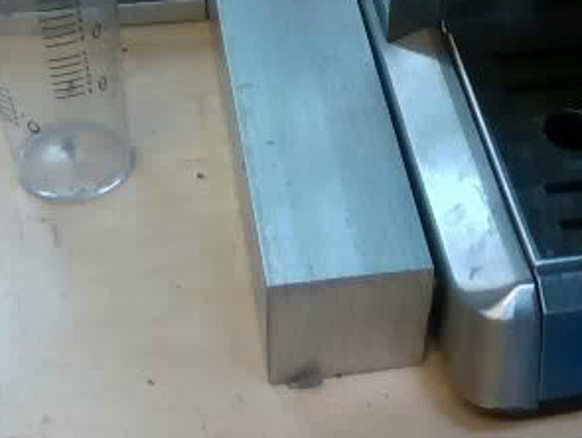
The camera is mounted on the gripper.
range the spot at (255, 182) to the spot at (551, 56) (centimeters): 11.5
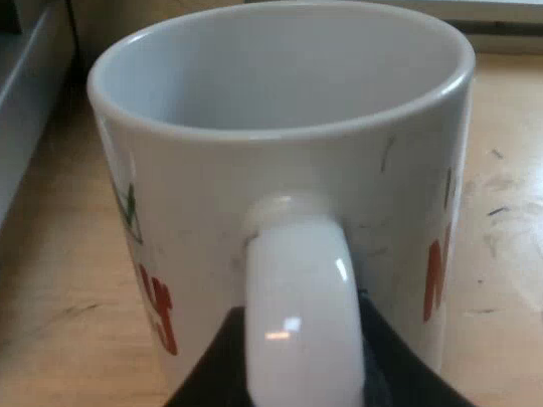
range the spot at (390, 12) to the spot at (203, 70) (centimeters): 5.1
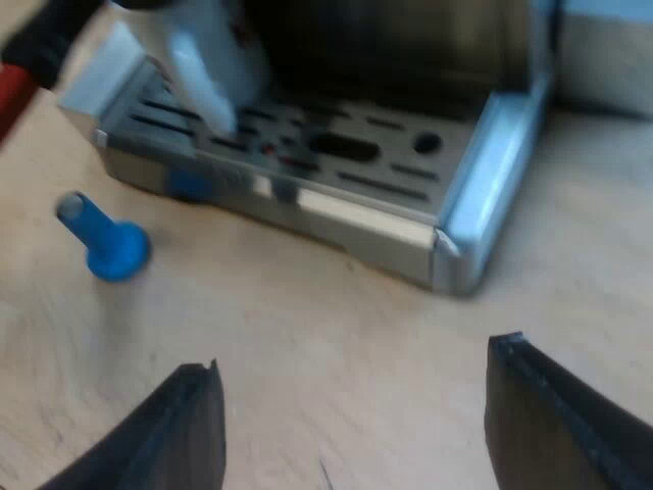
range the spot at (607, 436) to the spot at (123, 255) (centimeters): 43.4
